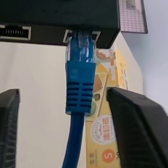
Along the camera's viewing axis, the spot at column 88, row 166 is 38.7 cm out.
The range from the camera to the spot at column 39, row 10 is 11.3 cm.
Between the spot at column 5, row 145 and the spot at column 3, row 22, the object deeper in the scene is the spot at column 3, row 22.
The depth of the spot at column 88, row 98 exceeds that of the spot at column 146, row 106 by 2.3 cm.
